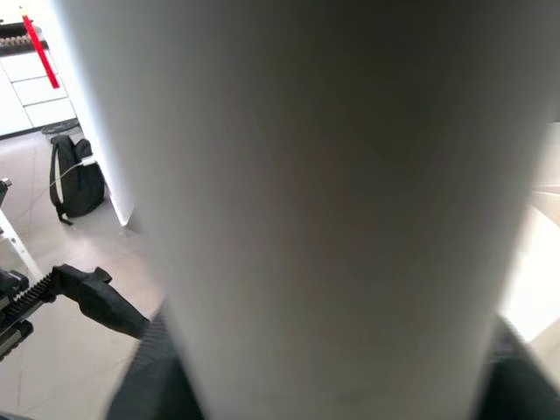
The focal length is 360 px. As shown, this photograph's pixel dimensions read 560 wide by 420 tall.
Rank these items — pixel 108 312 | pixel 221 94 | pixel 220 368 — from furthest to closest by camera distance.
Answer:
pixel 108 312 > pixel 220 368 > pixel 221 94

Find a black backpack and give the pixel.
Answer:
(73, 184)

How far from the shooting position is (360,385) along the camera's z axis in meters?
0.07

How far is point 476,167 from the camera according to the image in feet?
0.17

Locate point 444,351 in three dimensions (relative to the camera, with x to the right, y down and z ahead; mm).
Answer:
(29, 26, 63)

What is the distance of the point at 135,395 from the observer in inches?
2.33

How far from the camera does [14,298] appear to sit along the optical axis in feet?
0.79

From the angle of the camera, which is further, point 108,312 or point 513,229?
point 108,312

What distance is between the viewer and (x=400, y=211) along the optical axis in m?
0.05

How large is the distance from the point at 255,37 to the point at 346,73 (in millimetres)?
12

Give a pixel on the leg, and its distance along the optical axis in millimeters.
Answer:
(332, 202), 51 millimeters

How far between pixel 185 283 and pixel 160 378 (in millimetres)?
17

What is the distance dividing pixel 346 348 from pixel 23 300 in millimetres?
268

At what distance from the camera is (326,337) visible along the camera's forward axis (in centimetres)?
6.1

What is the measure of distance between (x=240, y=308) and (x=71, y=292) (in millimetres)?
230

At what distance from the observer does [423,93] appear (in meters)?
0.05

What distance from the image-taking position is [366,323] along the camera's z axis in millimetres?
59

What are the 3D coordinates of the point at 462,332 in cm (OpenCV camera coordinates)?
(3.1, 2.2, 6.2)

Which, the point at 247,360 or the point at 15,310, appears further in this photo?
the point at 15,310
